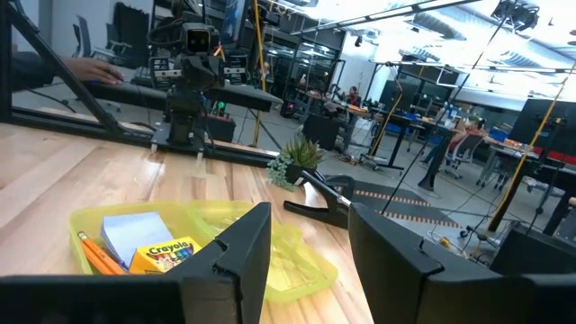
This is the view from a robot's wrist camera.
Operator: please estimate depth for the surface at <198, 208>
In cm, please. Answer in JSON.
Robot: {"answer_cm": 44.5}
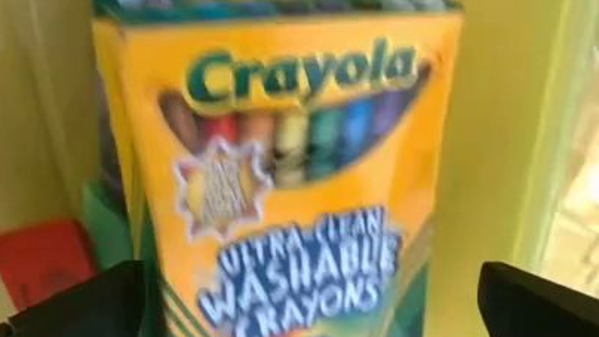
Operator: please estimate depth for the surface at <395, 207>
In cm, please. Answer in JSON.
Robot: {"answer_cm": 11.0}
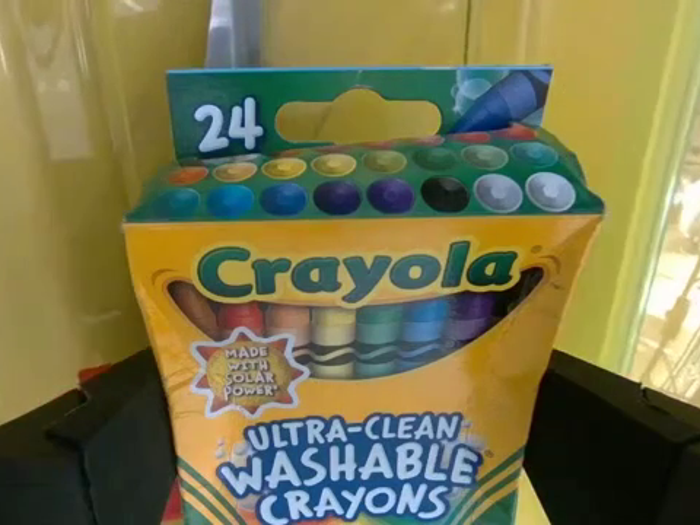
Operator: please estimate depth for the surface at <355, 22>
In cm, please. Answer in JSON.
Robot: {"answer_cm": 11.3}
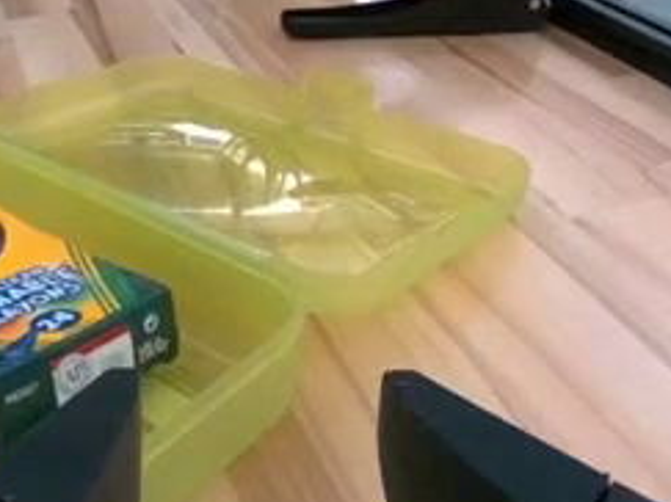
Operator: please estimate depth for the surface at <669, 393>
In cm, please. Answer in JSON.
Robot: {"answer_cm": 29.1}
